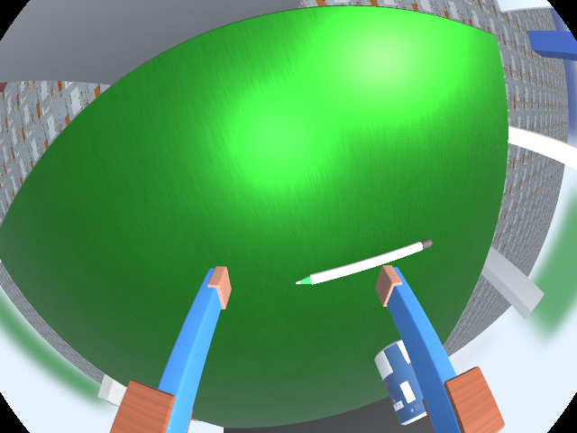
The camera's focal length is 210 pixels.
(1) Depth estimate for the pen seen at (365, 263), please. Report lengths in m.
Solution: 0.145 m
(2) Depth estimate for the can seen at (400, 382), please. Report lengths in m.
Solution: 0.181 m
(3) Depth estimate for the point at (389, 253), please. Report lengths in m.
Solution: 0.147 m
(4) Depth estimate for the point at (323, 25), please. Report lengths in m.
Solution: 0.079 m
